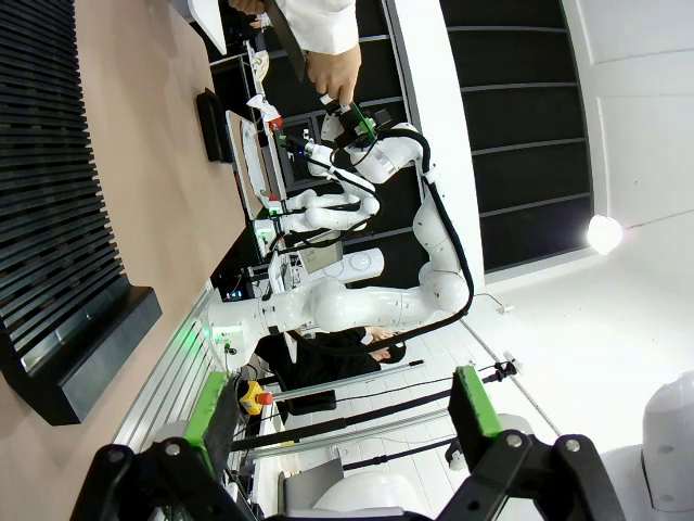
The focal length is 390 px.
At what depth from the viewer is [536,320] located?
175.33 inches

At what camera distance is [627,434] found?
246.4cm

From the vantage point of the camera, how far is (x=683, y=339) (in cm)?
310.0

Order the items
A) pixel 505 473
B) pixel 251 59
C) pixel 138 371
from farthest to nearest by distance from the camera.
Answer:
1. pixel 251 59
2. pixel 138 371
3. pixel 505 473

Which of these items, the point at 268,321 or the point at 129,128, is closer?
the point at 129,128

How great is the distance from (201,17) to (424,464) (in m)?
3.91

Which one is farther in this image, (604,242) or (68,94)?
(604,242)

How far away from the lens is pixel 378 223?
17.758ft

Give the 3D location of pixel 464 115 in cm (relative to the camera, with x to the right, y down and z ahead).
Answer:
(161.6, -206.3, 495.7)

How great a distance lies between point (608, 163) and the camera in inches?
195.20

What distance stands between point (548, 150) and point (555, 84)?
1049 millimetres

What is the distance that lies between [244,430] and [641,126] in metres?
5.71

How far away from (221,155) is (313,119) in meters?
4.39

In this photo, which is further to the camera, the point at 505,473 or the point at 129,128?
the point at 129,128

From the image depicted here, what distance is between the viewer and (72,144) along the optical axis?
0.866 feet

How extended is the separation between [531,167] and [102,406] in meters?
6.02

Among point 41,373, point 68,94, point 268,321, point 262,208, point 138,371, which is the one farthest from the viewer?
point 262,208

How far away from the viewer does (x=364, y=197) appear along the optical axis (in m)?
2.17

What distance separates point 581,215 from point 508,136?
193.1cm

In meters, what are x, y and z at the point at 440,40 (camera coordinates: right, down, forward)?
(1.203, -2.881, 4.362)

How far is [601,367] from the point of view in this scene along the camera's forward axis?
10.859 ft

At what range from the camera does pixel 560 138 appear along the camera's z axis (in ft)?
16.96

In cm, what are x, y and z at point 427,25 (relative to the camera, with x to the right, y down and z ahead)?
(103.2, -306.1, 428.5)
